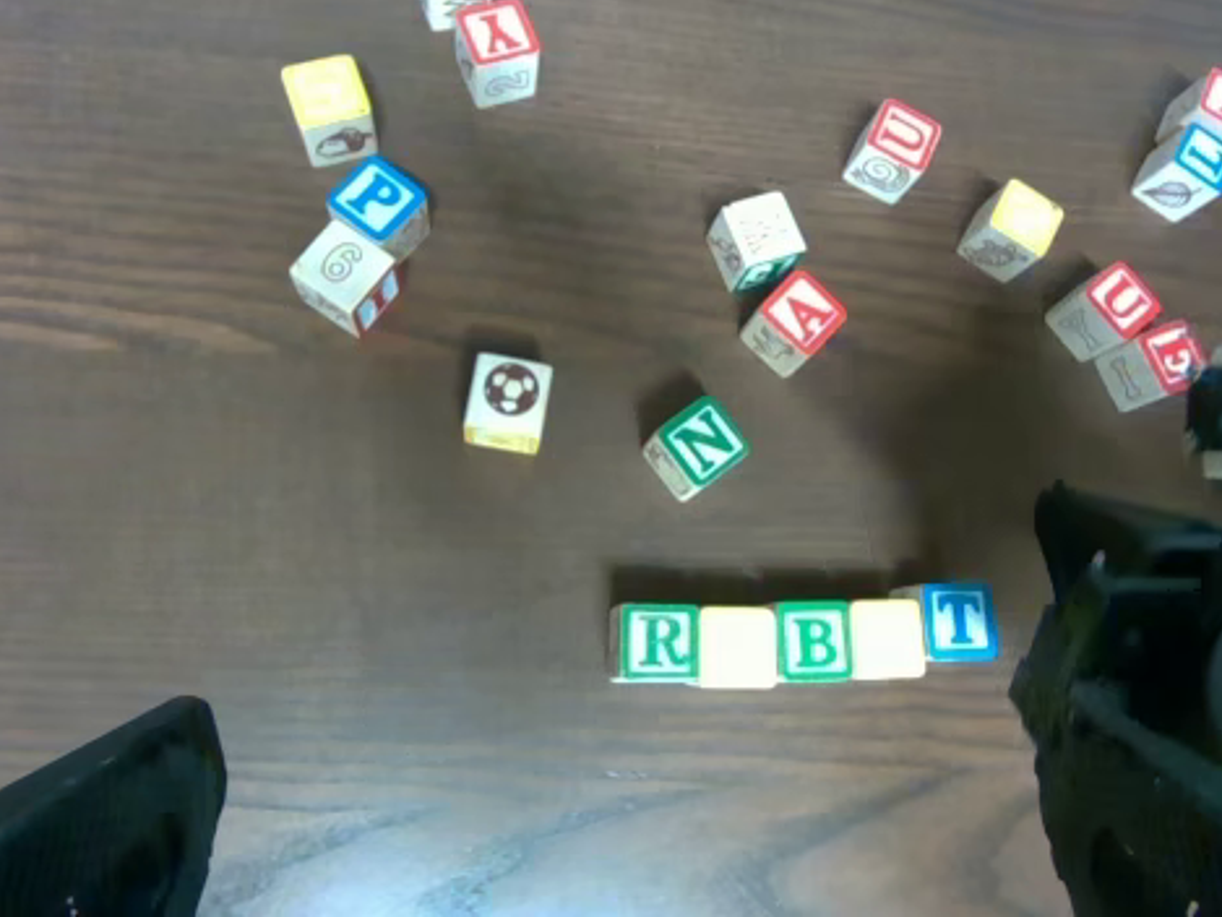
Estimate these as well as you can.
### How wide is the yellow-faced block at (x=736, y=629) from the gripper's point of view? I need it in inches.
1.2 inches

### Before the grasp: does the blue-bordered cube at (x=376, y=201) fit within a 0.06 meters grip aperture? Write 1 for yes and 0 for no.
1

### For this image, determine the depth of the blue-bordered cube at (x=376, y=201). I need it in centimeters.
34.0 centimeters

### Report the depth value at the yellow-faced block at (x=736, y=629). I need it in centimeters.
32.2 centimeters

